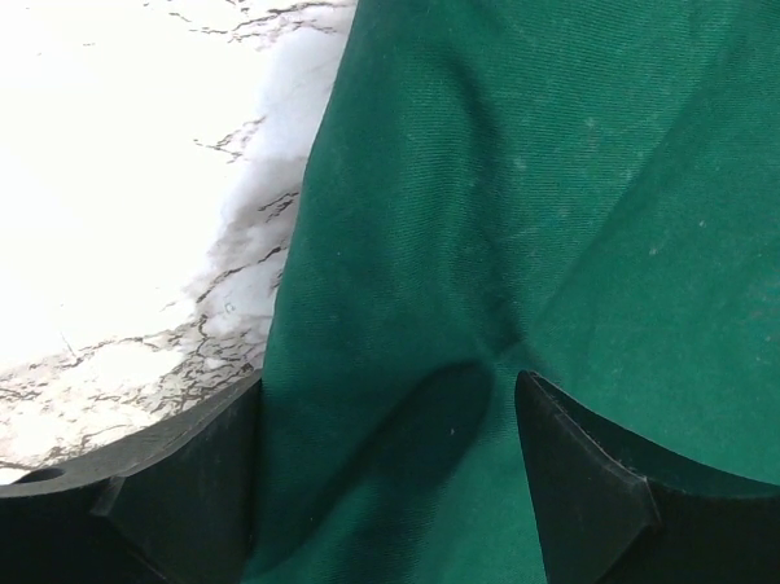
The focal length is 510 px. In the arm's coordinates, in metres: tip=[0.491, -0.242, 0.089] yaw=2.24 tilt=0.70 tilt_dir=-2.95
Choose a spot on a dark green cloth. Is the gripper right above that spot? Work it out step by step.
Dark green cloth: at (574, 193)
Going straight down, the gripper lands at: (391, 376)
Gap right in the picture ~ 0.056 m
Gap up in the picture ~ 0.054 m
Picture right, in the arm's axes = (cos(yaw), sin(yaw)) = (cos(2.24), sin(2.24)) = (-0.620, 0.784)
Picture up, in the arm's axes = (-sin(yaw), cos(yaw)) = (-0.784, -0.620)
Move = gap right * picture right + gap up * picture up = 0.056 * (-0.620, 0.784) + 0.054 * (-0.784, -0.620) = (-0.077, 0.010) m
Goal = tip + move = (0.491, -0.242) + (-0.077, 0.010) = (0.414, -0.232) m
Length of the move = sqrt((-0.077)**2 + 0.010**2) = 0.078 m
Lined up (within 0.02 m)? 0.078 >= 0.02, so no
